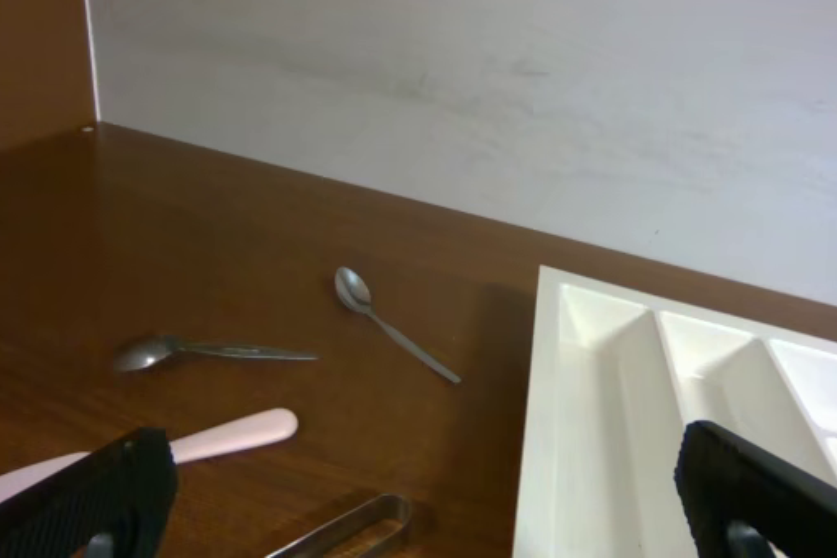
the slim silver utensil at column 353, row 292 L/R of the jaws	left
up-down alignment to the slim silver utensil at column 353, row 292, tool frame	13.8 cm down
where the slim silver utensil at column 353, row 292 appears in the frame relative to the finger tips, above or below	above
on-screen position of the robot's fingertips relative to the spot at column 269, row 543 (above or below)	above
